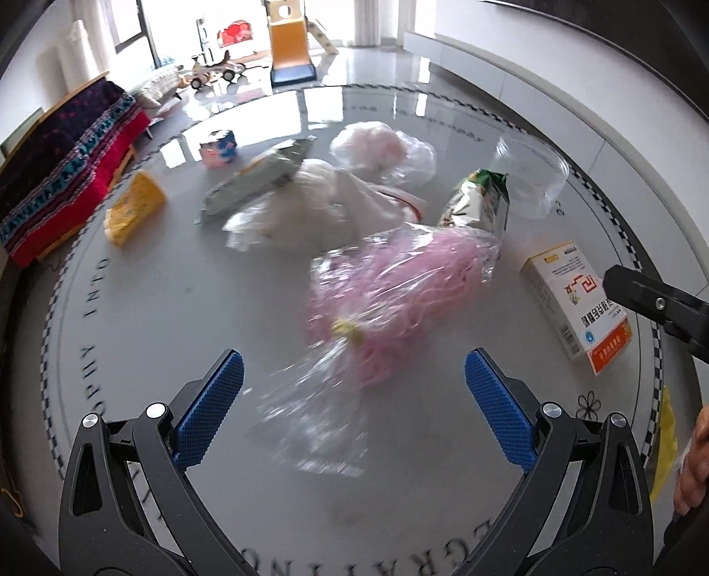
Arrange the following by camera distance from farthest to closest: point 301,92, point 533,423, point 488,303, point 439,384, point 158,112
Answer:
point 158,112 → point 301,92 → point 488,303 → point 439,384 → point 533,423

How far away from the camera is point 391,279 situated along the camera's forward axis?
0.430 ft

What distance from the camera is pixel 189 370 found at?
162mm

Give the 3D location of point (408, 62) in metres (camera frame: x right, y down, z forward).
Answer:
(0.517, -2.190, 2.014)

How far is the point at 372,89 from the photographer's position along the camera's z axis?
0.41 m

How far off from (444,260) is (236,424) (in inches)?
6.14

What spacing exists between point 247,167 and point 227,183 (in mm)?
27

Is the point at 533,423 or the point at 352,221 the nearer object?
the point at 533,423

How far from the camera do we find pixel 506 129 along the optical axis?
341 millimetres

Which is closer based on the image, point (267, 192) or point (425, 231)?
point (425, 231)

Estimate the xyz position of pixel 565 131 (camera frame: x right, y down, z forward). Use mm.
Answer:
(843, -614, 733)

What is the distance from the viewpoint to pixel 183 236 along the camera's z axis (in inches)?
8.96

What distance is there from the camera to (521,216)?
23.8 cm

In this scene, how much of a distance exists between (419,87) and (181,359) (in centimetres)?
205.3

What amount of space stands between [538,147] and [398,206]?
0.18 metres

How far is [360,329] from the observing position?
0.12 meters

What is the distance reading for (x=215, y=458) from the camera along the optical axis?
13.1 centimetres
